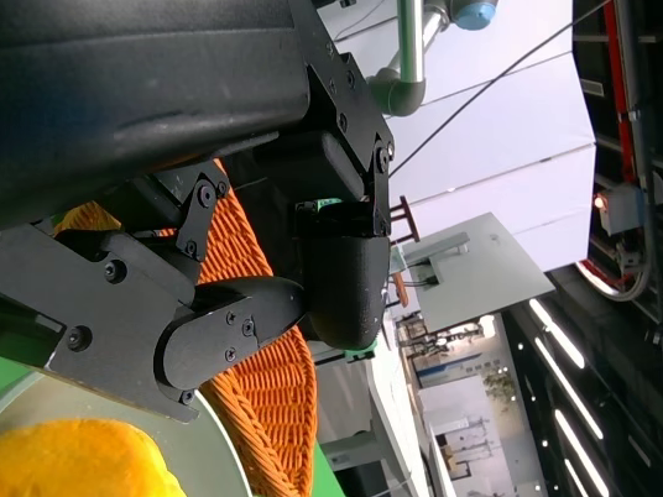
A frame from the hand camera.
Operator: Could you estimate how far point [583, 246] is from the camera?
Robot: 7.8 feet
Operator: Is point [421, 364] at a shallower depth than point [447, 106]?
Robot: no
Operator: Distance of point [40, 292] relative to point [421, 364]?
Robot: 18.9 feet
